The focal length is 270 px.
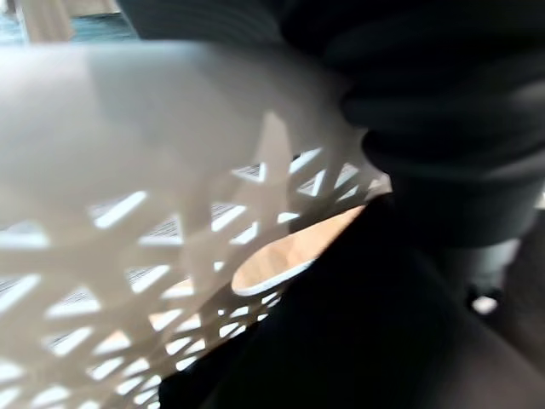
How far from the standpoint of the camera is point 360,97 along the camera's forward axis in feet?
0.20

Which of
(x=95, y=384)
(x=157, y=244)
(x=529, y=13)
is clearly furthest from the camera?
(x=95, y=384)

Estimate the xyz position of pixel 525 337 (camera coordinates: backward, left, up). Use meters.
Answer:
(-0.071, -0.067, -0.032)

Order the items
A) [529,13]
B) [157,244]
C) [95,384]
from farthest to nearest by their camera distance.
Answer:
[95,384] → [157,244] → [529,13]

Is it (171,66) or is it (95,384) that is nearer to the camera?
(171,66)

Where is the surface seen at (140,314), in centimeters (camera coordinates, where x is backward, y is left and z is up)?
(-7.1, 3.7, -2.6)

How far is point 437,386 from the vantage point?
61 mm

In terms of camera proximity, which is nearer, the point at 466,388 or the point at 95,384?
the point at 466,388

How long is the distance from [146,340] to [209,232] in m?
0.04

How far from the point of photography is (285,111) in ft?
0.19

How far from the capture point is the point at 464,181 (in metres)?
0.06

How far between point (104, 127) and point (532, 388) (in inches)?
4.18

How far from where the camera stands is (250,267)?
11.9 centimetres

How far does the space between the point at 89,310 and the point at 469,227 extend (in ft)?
0.31

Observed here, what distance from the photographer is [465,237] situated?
70 millimetres

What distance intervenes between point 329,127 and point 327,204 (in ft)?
0.09

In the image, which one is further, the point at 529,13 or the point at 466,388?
the point at 466,388

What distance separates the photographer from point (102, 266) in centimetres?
5.6

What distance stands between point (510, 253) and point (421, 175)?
0.04 metres

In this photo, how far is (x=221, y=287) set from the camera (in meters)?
0.08

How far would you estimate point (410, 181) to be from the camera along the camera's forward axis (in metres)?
0.07

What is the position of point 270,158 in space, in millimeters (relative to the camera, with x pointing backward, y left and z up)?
(-63, 2, 15)
